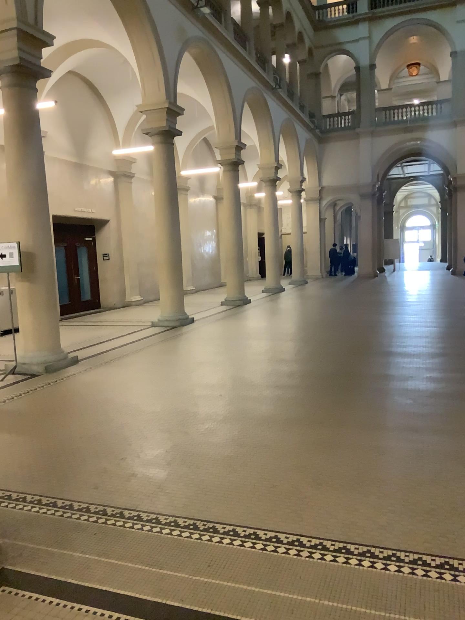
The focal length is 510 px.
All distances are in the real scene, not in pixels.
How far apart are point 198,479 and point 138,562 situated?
0.96 meters

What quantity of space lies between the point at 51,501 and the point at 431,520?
2.32 metres

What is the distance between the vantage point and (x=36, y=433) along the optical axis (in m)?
4.53

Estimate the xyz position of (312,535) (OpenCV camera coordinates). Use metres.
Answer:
(0.44, 1.26, 2.79)

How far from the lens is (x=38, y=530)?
9.75ft

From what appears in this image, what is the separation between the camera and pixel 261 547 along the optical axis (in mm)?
2697

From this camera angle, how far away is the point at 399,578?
94.9 inches

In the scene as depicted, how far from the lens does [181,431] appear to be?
4.47 m

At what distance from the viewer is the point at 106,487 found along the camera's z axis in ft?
11.4

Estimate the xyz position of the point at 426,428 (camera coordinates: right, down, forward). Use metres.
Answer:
(1.60, 1.03, 4.22)

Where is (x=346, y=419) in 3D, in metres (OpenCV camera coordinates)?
(1.02, 1.03, 4.58)

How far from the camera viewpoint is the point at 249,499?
3236mm

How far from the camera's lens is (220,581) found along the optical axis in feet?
7.99

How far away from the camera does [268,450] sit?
3990 millimetres
